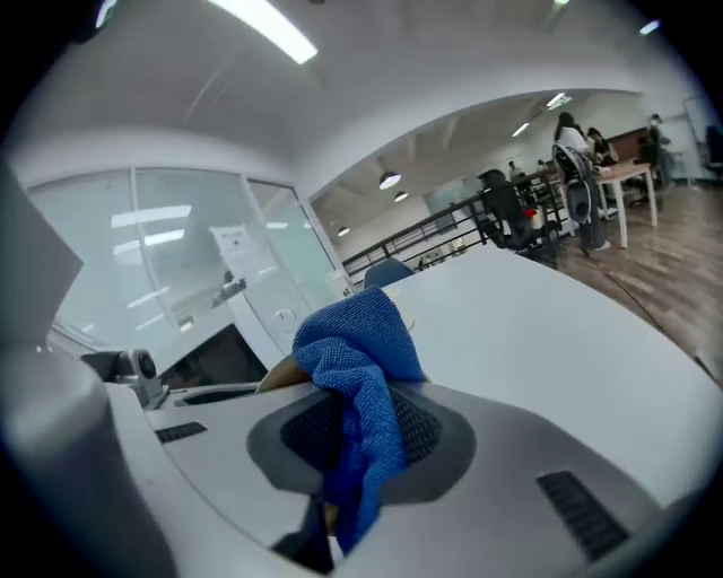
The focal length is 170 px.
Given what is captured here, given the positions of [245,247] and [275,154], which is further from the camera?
[275,154]

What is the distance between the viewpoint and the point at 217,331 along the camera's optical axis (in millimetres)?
237

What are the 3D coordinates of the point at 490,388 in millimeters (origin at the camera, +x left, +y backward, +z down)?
(-153, -165, 120)

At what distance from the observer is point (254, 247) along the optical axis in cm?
133.2

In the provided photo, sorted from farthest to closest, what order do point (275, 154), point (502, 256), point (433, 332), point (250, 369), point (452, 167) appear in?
point (452, 167), point (275, 154), point (502, 256), point (433, 332), point (250, 369)

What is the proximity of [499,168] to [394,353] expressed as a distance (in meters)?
5.51

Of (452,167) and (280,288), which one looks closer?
(280,288)

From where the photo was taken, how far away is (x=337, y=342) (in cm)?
8.7

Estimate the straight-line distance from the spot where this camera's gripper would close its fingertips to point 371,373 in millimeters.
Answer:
29

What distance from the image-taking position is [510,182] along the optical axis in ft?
3.37

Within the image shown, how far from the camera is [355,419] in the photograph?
8.0 centimetres

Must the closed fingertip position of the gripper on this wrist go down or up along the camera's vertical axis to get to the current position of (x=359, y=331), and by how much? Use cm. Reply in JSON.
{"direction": "up", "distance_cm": 3.2}

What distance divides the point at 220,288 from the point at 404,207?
435.9cm

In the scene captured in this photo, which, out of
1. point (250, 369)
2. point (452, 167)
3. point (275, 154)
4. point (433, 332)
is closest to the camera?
point (250, 369)

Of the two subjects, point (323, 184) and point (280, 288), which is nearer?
point (280, 288)

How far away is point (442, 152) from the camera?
10.856 feet

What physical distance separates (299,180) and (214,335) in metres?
2.70

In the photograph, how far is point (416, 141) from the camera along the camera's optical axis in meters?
3.07

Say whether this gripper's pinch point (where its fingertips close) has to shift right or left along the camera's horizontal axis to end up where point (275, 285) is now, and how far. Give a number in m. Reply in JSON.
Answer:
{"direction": "left", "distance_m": 0.151}

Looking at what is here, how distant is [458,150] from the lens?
3221 mm

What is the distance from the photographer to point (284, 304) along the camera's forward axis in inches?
11.12

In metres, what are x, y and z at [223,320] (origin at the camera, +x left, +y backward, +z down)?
(0.244, -0.241, 0.049)

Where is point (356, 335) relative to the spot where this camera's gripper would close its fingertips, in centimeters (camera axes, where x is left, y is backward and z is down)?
(-0.2, 1.9, -3.0)

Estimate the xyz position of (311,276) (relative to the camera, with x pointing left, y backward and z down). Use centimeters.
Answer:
(62.4, -189.9, -17.3)

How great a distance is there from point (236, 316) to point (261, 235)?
59.84 inches

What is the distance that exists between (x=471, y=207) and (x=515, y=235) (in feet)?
2.38

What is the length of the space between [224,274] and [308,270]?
95.2 centimetres
